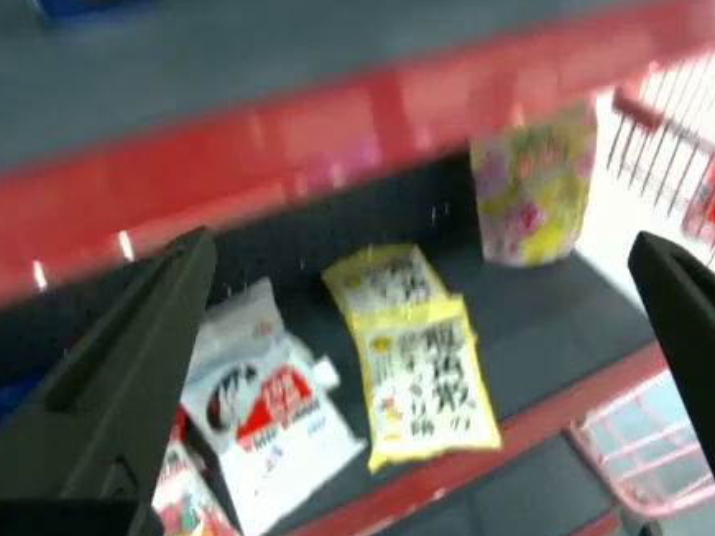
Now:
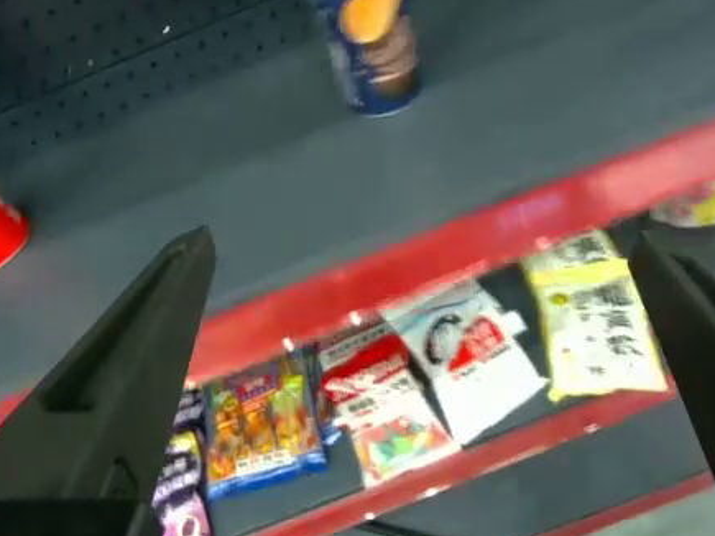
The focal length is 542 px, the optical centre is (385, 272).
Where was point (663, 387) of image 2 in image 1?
[498, 444]
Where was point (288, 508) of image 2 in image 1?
out of view
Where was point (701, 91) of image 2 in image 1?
[501, 1]
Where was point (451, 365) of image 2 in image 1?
[241, 433]
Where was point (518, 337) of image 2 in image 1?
[330, 393]
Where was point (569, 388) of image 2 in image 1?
[392, 453]
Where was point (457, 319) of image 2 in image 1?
[253, 372]
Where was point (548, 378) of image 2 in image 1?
[366, 442]
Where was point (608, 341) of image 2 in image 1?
[437, 392]
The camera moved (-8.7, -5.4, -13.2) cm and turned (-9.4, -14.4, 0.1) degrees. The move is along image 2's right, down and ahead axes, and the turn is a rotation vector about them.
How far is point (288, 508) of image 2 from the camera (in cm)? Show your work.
Match in image 1: out of view, so can't triangulate
Depth ≈ 68.9 cm
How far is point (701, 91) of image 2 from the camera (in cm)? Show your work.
Match in image 1: (501, 1)
Lens distortion: small
Without the rotation = (501, 1) rotated by (9.4, 14.4, -0.1) degrees = (678, -158)
Parallax in y = -158 − 91 = -249 px
Pixels from centre = -158 − 272 = -430 px
Depth = (focal length × move down − pixels from centre × move ahead) ÷ parallax = (542 × (-5.4) − (-430) × (-13.2)) ÷ (-249) = (-2926.8 − 5676) ÷ (-249) = -8602.8 ÷ (-249) = 34.5 cm
